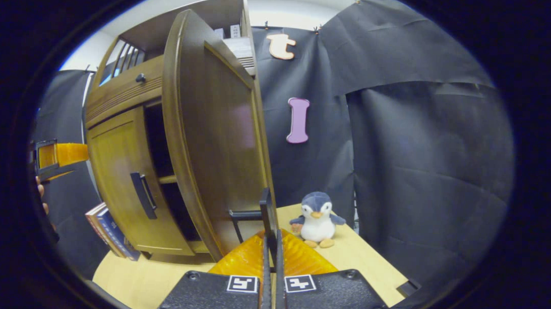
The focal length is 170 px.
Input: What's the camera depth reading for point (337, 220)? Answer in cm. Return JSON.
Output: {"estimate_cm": 49}
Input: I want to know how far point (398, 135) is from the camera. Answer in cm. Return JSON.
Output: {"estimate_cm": 54}
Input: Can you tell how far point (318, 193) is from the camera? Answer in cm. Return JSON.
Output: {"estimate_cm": 51}
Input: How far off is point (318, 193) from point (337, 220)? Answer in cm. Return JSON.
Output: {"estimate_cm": 14}
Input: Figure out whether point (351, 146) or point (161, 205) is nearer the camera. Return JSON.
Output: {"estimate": "point (161, 205)"}
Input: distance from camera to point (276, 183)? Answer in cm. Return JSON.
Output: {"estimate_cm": 104}
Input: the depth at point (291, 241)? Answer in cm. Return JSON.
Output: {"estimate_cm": 11}
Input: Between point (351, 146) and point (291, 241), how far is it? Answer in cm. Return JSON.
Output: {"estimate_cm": 106}
